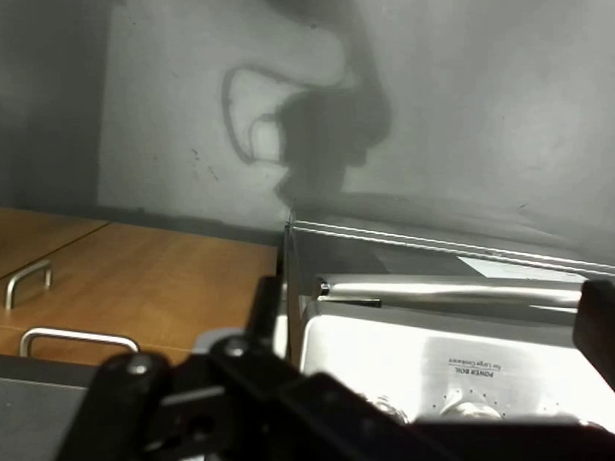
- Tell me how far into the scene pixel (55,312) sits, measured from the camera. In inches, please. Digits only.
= 24.2
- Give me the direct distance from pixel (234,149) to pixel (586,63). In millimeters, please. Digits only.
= 819
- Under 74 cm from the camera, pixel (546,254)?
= No
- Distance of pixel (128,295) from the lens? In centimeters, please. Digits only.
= 71.5
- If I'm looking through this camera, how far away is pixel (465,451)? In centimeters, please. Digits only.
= 8.6
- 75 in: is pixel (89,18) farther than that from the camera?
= No
